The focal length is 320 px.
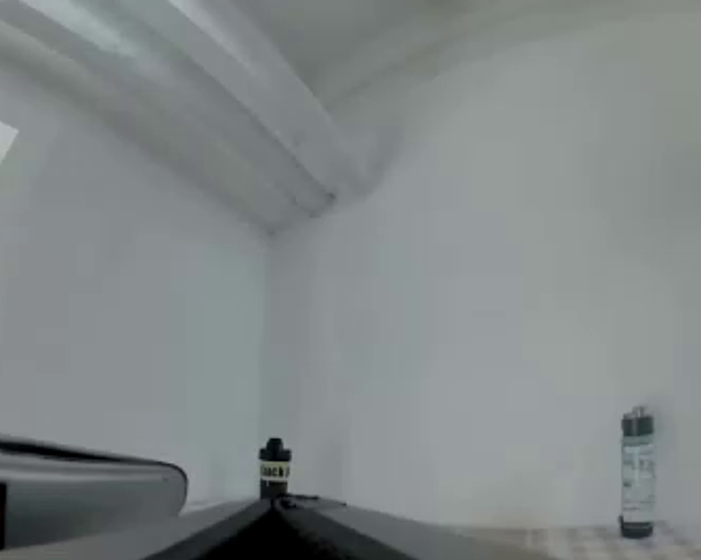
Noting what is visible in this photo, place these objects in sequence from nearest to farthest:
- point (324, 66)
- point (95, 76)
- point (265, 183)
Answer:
1. point (95, 76)
2. point (265, 183)
3. point (324, 66)

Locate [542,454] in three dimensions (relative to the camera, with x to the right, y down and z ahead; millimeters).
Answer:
(479, 387, 658)

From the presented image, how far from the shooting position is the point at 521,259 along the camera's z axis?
87.7 centimetres

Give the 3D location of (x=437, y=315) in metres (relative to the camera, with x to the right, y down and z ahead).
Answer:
(0.254, 0.099, 0.927)

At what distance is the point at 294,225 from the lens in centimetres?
137.5

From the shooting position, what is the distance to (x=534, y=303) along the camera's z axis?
32.14 inches

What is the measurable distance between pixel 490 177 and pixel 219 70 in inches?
34.88

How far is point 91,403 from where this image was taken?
0.574 meters

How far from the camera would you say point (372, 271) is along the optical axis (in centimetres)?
109.2

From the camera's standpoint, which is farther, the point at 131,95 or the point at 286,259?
the point at 286,259

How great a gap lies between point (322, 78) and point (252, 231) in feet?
4.128

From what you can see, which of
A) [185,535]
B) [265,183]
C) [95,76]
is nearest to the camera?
[185,535]

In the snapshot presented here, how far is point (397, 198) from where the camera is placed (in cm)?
116.5

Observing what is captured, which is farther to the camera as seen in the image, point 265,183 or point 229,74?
point 265,183

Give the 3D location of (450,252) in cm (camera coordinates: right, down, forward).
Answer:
(30.3, -8.6, 98.8)

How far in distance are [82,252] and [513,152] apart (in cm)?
133.9

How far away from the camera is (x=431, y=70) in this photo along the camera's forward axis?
135.6 cm

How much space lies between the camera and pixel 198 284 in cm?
100.7

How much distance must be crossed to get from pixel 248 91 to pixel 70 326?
861mm

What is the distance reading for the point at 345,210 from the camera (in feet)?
4.140

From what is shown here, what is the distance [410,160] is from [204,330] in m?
0.971

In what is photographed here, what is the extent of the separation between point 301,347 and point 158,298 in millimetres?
522

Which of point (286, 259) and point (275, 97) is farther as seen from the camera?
point (286, 259)
